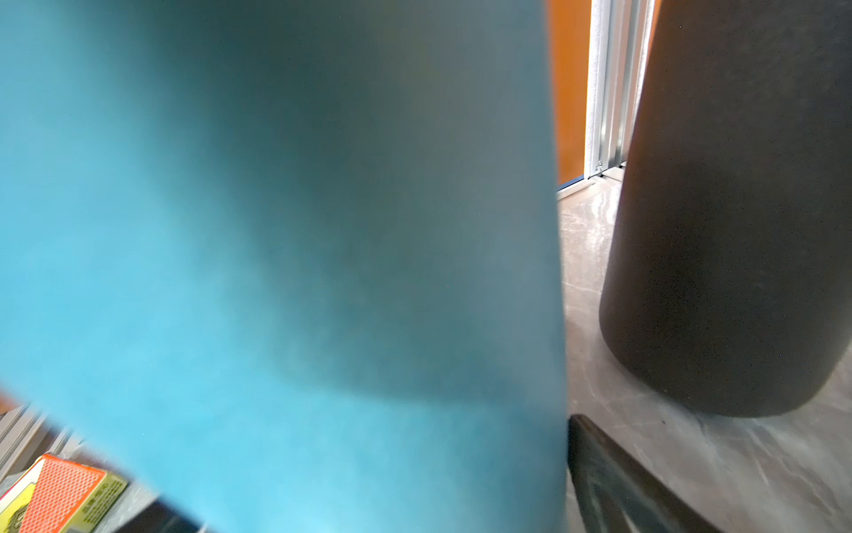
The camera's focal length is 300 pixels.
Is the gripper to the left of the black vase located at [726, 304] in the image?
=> yes
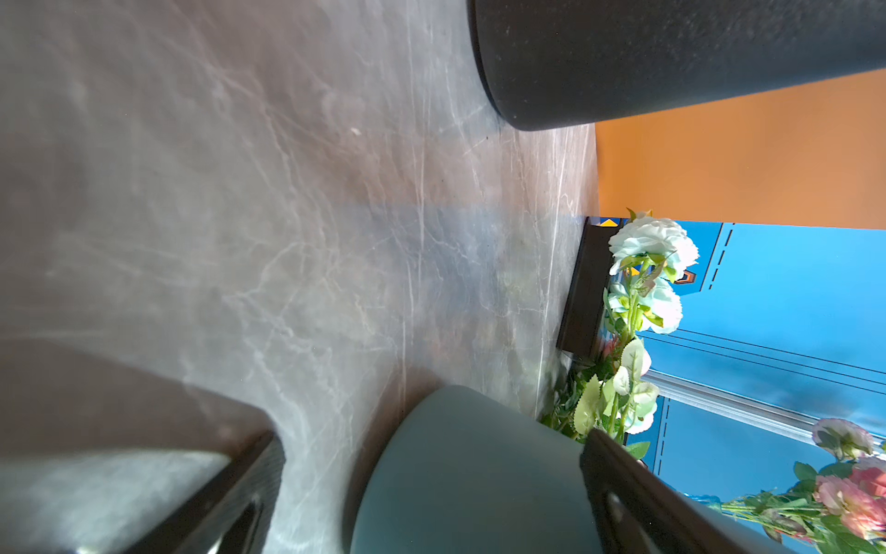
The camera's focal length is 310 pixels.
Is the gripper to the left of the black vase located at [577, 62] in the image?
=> yes
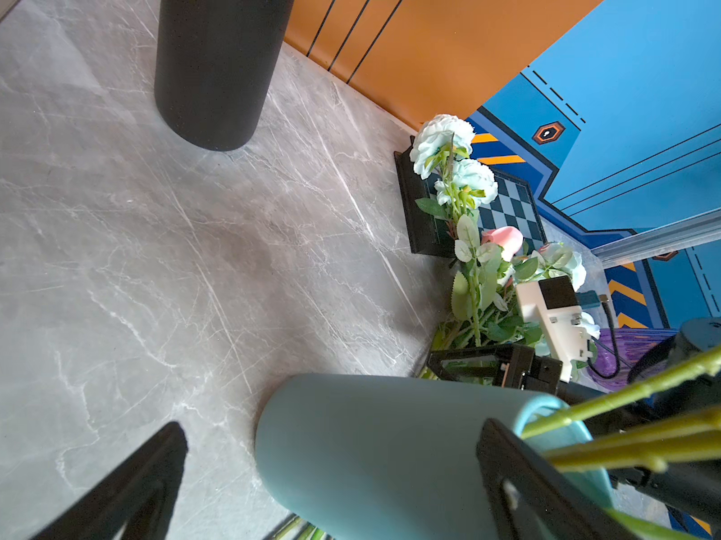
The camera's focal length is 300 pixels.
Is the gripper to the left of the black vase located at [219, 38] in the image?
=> no
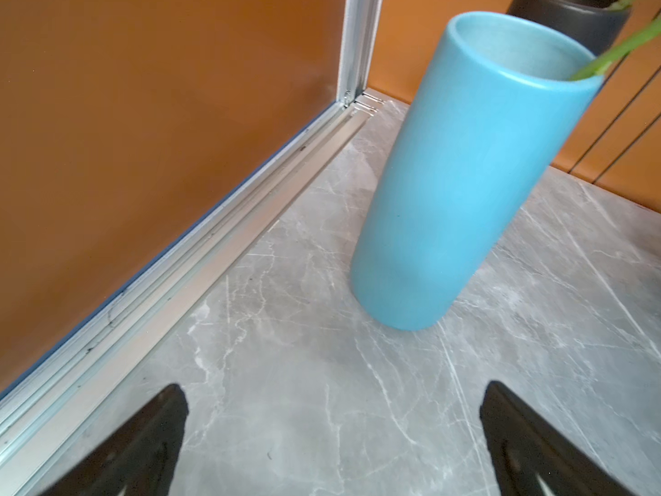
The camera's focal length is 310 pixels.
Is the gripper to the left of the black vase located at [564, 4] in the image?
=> yes
